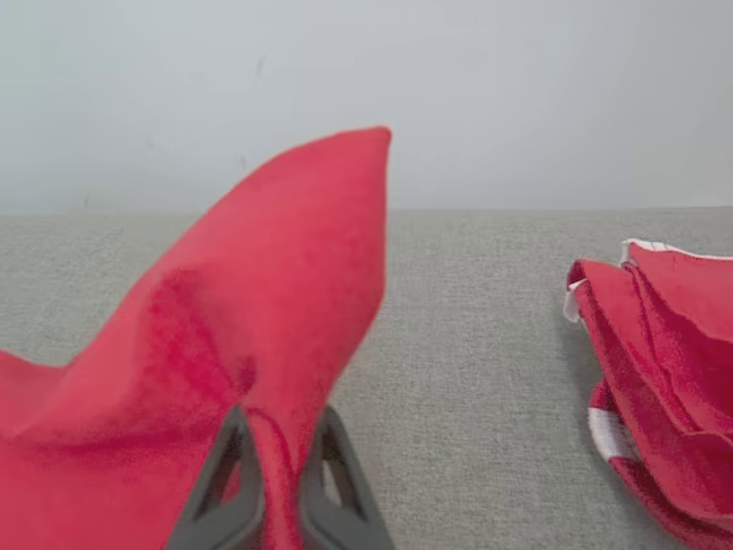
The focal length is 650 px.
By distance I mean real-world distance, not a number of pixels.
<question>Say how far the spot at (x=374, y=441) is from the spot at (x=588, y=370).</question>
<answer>9.3 centimeters</answer>
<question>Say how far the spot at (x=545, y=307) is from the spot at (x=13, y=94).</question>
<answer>56.5 centimeters</answer>
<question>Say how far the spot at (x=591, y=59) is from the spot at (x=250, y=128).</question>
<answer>30.9 centimeters</answer>
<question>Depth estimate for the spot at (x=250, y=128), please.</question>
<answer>63.8 centimeters</answer>
